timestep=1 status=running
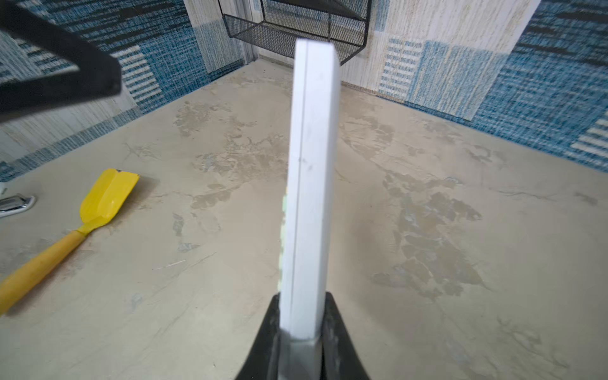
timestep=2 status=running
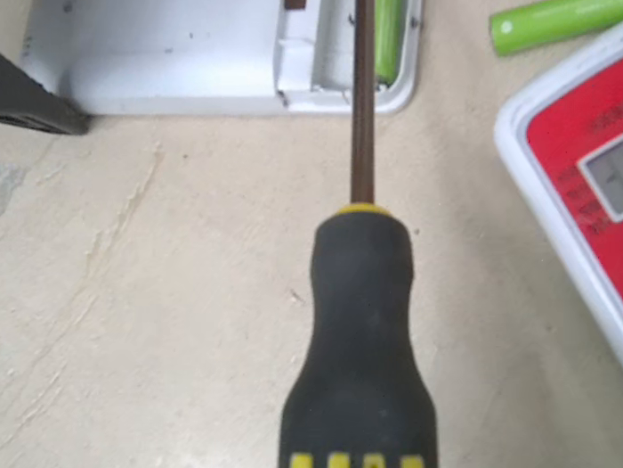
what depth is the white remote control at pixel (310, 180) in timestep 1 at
68 millimeters.
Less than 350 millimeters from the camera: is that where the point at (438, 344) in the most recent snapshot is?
Yes.
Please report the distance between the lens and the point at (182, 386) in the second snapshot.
176 millimeters, roughly.
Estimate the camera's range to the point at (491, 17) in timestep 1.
331 millimeters, roughly.
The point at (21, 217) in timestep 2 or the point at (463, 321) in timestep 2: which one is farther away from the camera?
I think the point at (21, 217) in timestep 2.
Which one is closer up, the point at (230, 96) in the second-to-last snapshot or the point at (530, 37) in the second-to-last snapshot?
It's the point at (530, 37) in the second-to-last snapshot.
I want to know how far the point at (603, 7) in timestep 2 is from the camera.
147 millimeters from the camera.
